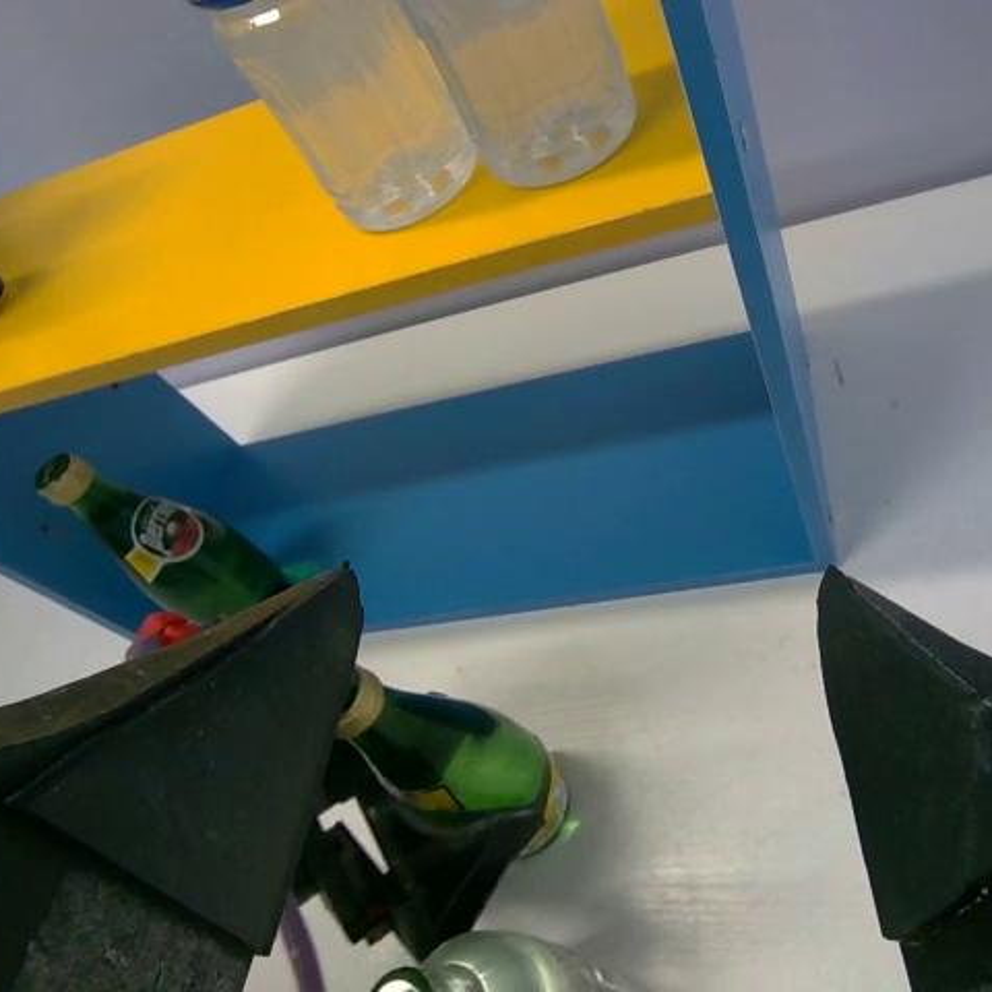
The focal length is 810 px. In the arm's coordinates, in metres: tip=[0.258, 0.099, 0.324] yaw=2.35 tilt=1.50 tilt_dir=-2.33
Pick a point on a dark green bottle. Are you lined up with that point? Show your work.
Dark green bottle: at (187, 559)
Going straight down, the gripper lands at: (834, 884)
Error right in the image ≈ -0.355 m
Error up in the image ≈ 0.185 m
Image right, in the arm's axes = (cos(yaw), sin(yaw)) = (cos(2.35), sin(2.35)) = (-0.703, 0.711)
Image up, in the arm's axes = (-sin(yaw), cos(yaw)) = (-0.711, -0.703)
Move = error right * image right + error up * image up = -0.355 * (-0.703, 0.711) + 0.185 * (-0.711, -0.703) = (0.118, -0.382) m
Target = tip + move = (0.258, 0.099) + (0.118, -0.382) = (0.376, -0.283) m
Length of the move = sqrt(0.118^2 + (-0.382)^2) = 0.400 m
Lined up (within 0.02 m)? 0.400 >= 0.02, so no
